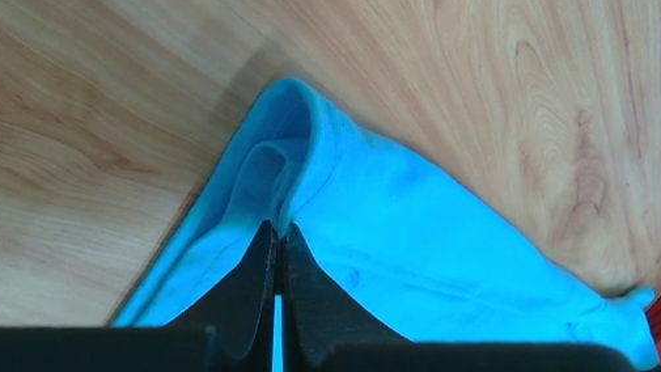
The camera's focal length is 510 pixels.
sideways offset of the cloth at (418, 249) from fingertips (inches; use signs: + is left) ... -2.4
the cloth at (418, 249) depth along approach from fingertips (inches) ... 1.5
